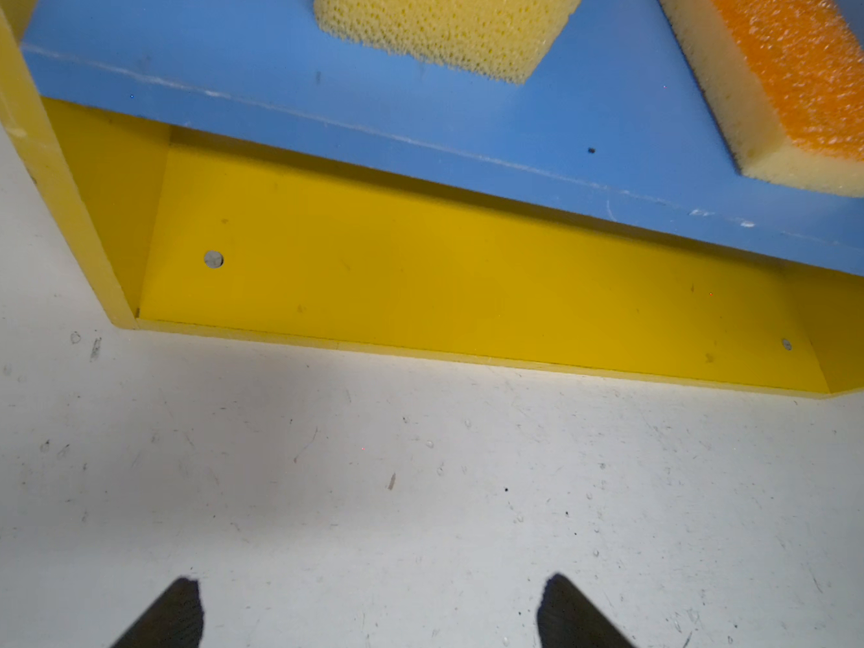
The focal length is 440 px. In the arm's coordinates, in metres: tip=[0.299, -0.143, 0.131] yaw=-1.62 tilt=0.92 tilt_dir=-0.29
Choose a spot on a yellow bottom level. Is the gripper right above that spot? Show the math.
Yellow bottom level: pixel (422, 282)
Spot straight below the gripper: (289, 570)
Error right in the picture ≈ 0.068 m
Error up in the picture ≈ 0.148 m
Picture right, in the arm's axes = (cos(yaw), sin(yaw)) = (cos(-1.62), sin(-1.62)) = (-0.049, -0.999)
Picture up, in the arm's axes = (-sin(yaw), cos(yaw)) = (0.999, -0.049)
Move = error right × picture right + error up × picture up = 0.068 × (-0.049, -0.999) + 0.148 × (0.999, -0.049) = (0.145, -0.075) m
Goal = tip + move = (0.299, -0.143) + (0.145, -0.075) = (0.444, -0.218) m
Length of the move = √(0.145² + (-0.075)²) = 0.163 m
Lined up (within 0.02 m)? 0.163 ≥ 0.02, so no
